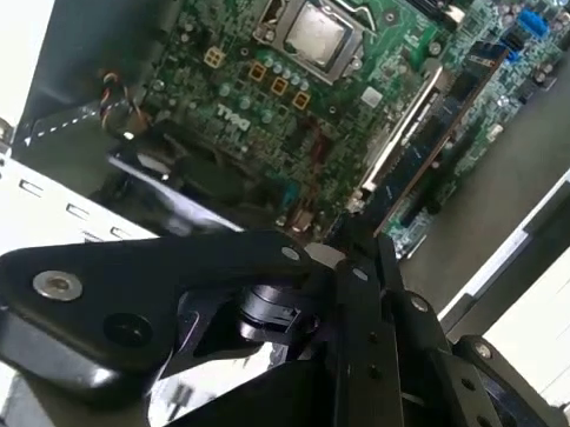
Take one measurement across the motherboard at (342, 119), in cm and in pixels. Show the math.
True size ≈ 26.6 cm
Edges: (152, 119), (508, 119)
Size in pixels = 508 − 152 = 356 px
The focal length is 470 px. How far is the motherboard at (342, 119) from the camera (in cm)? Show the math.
Distance from the camera = focal length × true size ÷ size in pixels = 470 × 26.6 ÷ 356 = 35.1 cm
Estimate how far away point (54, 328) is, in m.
0.062
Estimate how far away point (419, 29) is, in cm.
33.1
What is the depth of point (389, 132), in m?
0.300
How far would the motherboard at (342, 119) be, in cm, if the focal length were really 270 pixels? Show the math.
Distance from the camera = focal length × true size ÷ size in pixels = 270 × 26.6 ÷ 356 = 20.2 cm
